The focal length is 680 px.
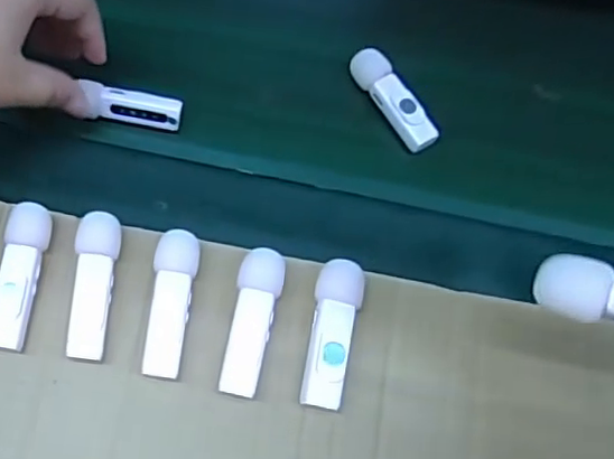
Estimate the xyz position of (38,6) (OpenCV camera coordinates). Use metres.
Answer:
(-0.123, -0.103, 0.308)

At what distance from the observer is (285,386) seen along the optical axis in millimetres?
294

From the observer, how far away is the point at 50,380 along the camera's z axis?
28.1 centimetres

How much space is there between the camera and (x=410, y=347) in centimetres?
31.2

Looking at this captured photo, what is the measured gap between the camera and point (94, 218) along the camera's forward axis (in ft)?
0.96

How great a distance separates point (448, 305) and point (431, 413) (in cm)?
4.9

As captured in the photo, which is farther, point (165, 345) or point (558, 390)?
point (558, 390)

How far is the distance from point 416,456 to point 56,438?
0.502 feet

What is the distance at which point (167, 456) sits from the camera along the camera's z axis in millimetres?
276

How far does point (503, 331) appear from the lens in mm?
322

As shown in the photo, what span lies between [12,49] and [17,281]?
0.11 meters

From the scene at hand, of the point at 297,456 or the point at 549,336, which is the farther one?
the point at 549,336

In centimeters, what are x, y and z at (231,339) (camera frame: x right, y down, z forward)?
(-3.2, 4.7, 28.8)

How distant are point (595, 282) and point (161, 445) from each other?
0.561 ft

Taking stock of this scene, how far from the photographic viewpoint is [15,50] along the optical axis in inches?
11.91

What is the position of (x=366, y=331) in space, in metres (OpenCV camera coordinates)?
(0.025, 0.046, 0.311)

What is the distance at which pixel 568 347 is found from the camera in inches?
12.73

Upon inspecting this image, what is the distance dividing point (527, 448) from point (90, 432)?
0.19 meters

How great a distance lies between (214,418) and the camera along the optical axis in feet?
0.92

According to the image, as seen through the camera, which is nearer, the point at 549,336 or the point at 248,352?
the point at 248,352
